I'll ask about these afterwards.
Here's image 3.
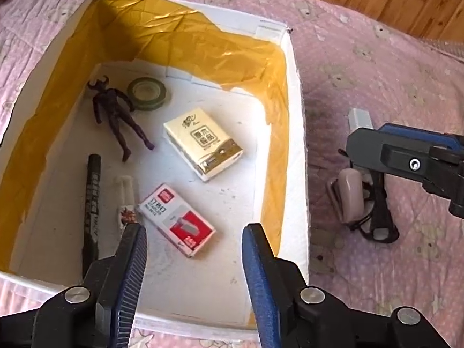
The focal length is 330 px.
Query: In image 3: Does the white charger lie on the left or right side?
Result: right
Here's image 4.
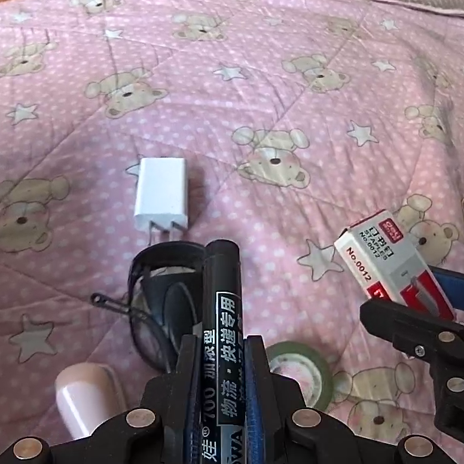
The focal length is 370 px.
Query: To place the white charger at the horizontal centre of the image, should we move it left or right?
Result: right
